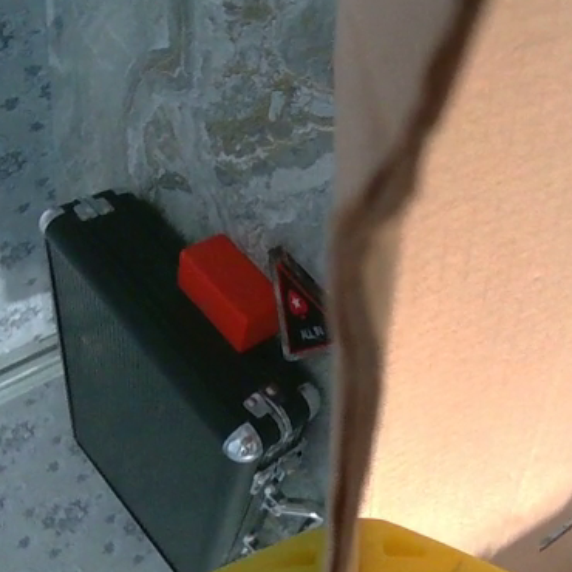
**Moving a pointer rightward across the image, is the brown cardboard box blank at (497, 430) reached after the red block at (221, 280)?**
Yes

**Sorting detections by x ascending, would the brown cardboard box blank come after or before an object sitting exactly at the image centre?**
After

